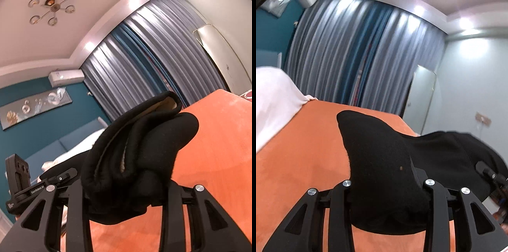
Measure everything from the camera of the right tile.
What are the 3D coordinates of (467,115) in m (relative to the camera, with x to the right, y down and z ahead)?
(1.185, -0.153, 1.353)

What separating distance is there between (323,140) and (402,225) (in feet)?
2.001

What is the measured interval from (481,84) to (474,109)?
1.241 feet

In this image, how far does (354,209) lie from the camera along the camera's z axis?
0.064 meters

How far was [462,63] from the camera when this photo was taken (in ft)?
4.901

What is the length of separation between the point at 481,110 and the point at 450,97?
710 millimetres

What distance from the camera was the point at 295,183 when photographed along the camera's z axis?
0.288 m

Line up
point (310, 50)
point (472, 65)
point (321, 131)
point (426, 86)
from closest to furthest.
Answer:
point (321, 131) → point (472, 65) → point (310, 50) → point (426, 86)

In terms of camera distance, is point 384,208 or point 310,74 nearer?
point 384,208

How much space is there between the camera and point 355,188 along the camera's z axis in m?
0.074

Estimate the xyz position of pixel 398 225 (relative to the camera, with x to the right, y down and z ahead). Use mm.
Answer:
(10, 69, 62)

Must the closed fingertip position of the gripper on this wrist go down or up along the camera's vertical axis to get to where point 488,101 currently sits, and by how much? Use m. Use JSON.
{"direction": "up", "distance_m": 0.357}

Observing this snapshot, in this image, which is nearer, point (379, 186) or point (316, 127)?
point (379, 186)

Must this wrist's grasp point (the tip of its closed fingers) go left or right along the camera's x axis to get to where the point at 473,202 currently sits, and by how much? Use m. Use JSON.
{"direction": "right", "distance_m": 0.054}

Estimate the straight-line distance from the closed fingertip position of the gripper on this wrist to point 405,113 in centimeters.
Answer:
242.0

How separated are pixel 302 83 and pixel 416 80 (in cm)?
221.9

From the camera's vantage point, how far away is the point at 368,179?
0.246 feet

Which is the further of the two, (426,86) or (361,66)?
(426,86)

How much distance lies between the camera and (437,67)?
2.176m

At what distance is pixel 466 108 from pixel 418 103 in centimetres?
114.7

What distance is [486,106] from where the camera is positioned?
1.056 metres

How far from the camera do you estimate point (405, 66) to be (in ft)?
6.827

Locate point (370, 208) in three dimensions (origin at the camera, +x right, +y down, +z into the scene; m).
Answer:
(-0.008, 0.051, 0.061)

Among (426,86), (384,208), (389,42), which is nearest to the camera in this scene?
(384,208)

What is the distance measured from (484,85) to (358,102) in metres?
2.105

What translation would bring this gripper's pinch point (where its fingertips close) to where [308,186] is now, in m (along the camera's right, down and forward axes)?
(-0.251, 0.159, 0.174)

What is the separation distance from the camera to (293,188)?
26.7cm
